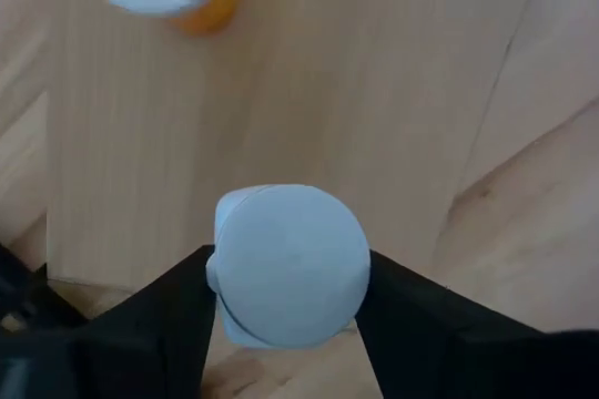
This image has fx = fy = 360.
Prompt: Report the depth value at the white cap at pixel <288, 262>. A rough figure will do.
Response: about 9 cm

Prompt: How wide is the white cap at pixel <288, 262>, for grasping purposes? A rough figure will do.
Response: about 4 cm

